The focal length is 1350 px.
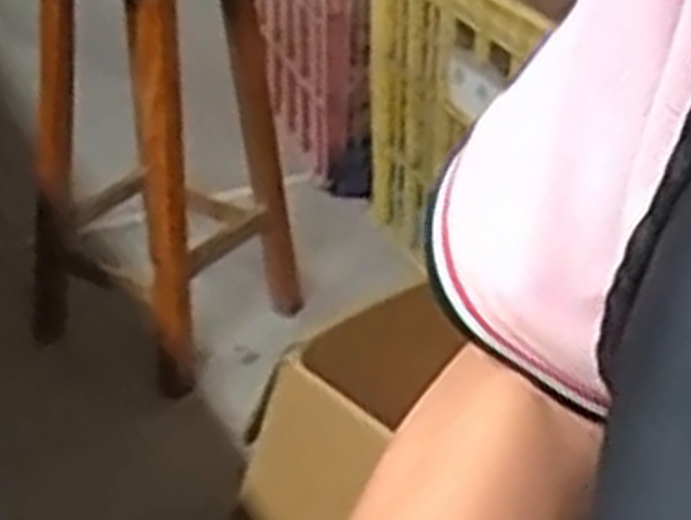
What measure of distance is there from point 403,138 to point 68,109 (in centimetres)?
57.4

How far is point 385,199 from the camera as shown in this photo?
2043 mm

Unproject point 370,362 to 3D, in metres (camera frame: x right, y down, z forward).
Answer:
(0.024, 0.098, 1.297)

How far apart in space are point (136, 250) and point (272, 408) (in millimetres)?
959

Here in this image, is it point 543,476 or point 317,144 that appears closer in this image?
point 543,476

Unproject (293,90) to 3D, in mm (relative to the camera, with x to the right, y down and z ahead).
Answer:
(-84, -269, 2179)

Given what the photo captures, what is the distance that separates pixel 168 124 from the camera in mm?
1564

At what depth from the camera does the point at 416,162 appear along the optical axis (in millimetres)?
2018

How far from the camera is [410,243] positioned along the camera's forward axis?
6.856ft

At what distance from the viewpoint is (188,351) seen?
5.908 ft

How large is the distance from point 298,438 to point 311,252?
82.2 cm

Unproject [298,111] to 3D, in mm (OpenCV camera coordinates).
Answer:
(-76, -238, 2191)

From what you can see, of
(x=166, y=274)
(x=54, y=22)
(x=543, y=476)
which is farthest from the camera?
(x=166, y=274)

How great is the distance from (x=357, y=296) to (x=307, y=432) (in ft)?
2.683

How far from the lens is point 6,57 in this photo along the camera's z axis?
2776mm

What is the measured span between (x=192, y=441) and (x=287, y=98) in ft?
2.191

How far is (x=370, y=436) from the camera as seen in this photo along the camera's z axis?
1290 mm

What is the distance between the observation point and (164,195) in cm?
166.2

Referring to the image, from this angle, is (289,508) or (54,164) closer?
(289,508)

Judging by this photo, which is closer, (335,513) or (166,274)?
(335,513)

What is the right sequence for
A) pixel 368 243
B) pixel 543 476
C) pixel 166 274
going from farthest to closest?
pixel 368 243 > pixel 166 274 > pixel 543 476

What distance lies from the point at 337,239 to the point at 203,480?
1.668 feet

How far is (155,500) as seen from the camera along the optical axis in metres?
1.653
